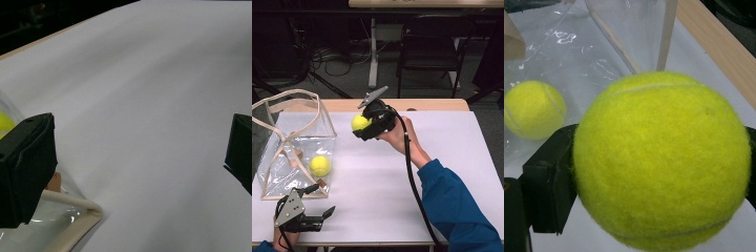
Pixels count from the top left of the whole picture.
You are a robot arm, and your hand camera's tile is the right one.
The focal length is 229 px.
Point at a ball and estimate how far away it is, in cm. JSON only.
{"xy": [661, 160], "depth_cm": 6.5}
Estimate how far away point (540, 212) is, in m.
0.069
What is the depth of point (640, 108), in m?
0.070
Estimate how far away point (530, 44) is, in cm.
34.8
